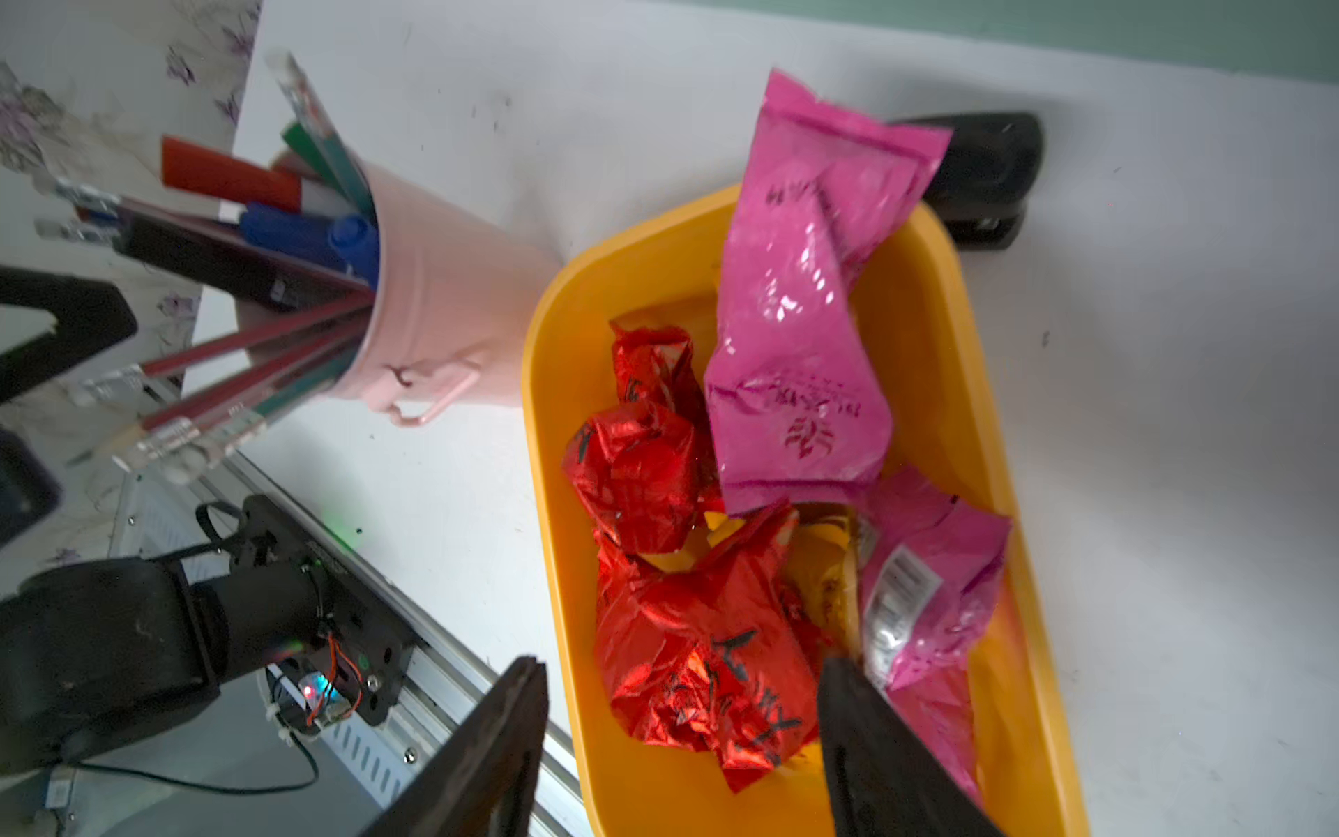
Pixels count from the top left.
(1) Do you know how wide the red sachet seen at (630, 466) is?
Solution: It measures about 4.3 cm.
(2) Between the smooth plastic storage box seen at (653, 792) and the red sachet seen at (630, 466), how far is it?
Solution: 12.4 cm
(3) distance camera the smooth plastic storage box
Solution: Roughly 18.3 cm from the viewpoint.
